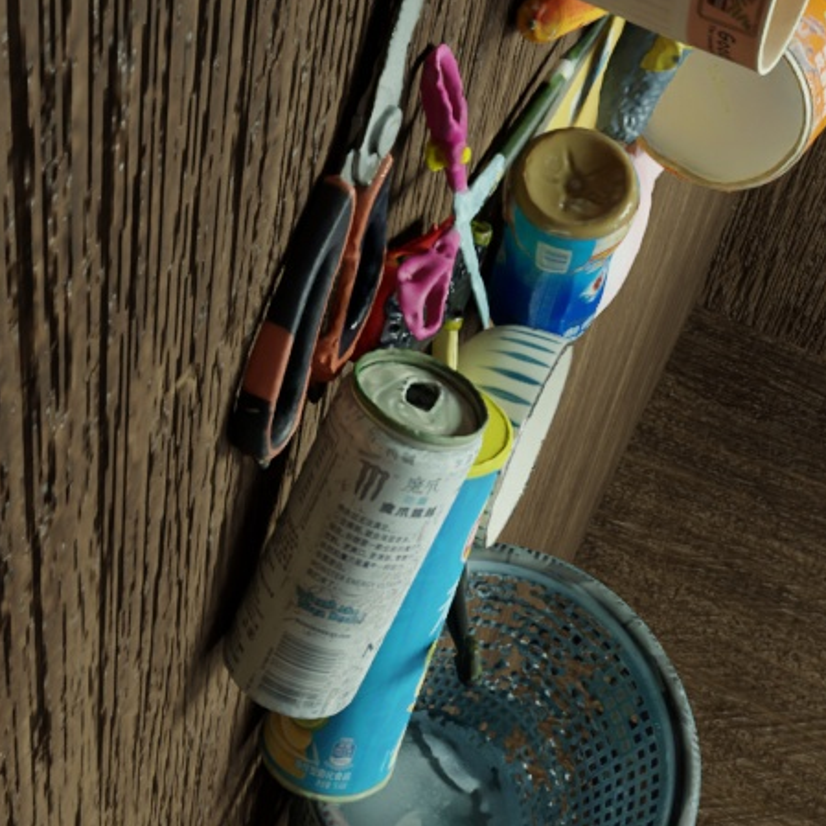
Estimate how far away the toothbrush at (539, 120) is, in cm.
83.1
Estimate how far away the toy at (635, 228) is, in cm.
115.0
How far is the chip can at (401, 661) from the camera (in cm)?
78.1
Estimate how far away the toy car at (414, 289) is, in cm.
69.0
